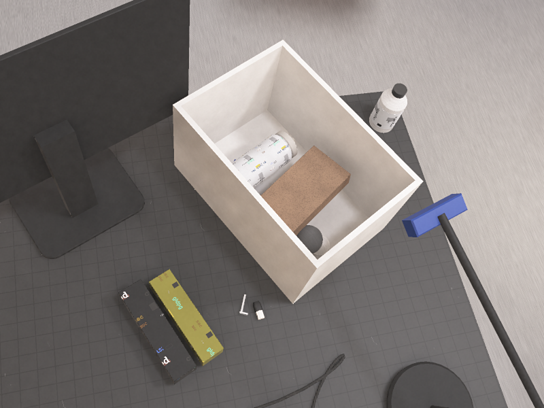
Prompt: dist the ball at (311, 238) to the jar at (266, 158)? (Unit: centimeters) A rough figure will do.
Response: 18cm.

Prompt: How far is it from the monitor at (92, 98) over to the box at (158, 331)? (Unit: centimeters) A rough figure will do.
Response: 42cm.

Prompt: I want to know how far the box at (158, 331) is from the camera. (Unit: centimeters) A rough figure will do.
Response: 100cm.

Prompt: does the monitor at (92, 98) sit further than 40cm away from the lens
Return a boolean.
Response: True

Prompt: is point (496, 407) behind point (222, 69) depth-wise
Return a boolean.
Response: False

